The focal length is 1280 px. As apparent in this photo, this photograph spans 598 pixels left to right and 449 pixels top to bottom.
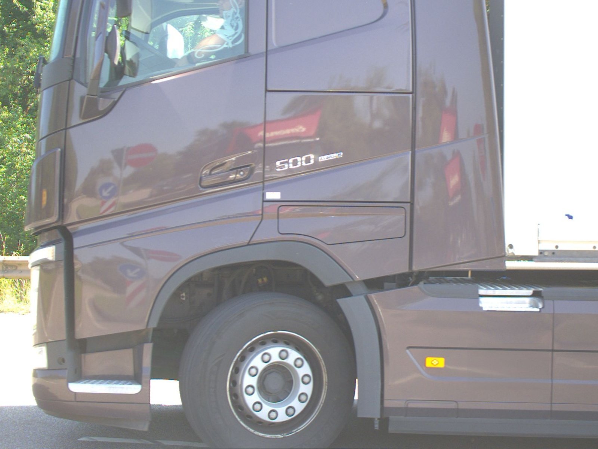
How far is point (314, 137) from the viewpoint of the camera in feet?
23.4

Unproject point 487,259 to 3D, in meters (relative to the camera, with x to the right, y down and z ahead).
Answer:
(1.05, 0.19, 7.12)

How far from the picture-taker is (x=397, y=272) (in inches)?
279

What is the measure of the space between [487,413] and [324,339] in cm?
98

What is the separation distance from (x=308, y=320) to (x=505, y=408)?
3.88 feet

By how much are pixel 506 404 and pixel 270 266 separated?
58.9 inches

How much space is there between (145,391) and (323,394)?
997 millimetres

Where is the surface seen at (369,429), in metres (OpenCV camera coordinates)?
(0.39, 1.14, 7.18)

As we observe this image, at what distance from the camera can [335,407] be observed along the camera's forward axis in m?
7.18

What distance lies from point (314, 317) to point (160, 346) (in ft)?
3.10

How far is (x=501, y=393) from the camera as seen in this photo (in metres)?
7.10

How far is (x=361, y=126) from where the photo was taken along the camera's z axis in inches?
278

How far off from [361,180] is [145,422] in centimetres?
181

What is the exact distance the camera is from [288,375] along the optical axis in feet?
23.3

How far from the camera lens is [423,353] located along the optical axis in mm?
7069

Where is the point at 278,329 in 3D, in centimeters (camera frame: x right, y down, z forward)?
(-11, 57, 702)

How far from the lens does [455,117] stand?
278 inches

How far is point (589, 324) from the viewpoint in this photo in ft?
23.1
